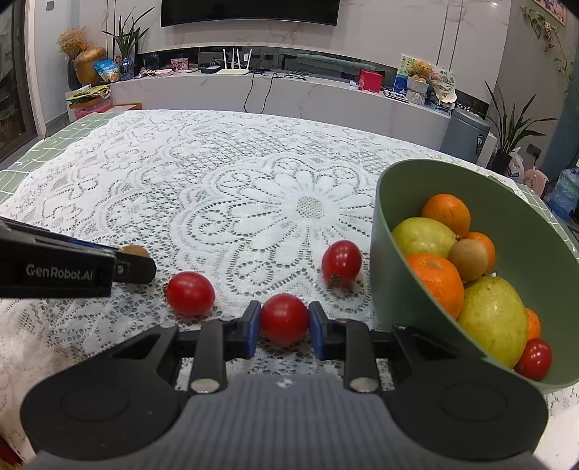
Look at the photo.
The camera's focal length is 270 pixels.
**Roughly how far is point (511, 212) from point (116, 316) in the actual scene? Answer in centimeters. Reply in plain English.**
The distance from point (511, 212) to point (116, 316) is 33.7 cm.

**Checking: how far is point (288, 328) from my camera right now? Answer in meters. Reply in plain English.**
The distance between the lens and point (288, 328) is 0.131 m.

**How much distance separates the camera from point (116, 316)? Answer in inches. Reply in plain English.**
The distance between the lens and point (116, 316) is 6.2 in.

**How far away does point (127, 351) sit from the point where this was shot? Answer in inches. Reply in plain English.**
The camera sees point (127, 351) at a depth of 2.7 in.

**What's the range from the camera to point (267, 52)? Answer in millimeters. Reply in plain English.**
The camera sees point (267, 52) at a depth of 1505 mm.

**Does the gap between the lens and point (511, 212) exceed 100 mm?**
Yes

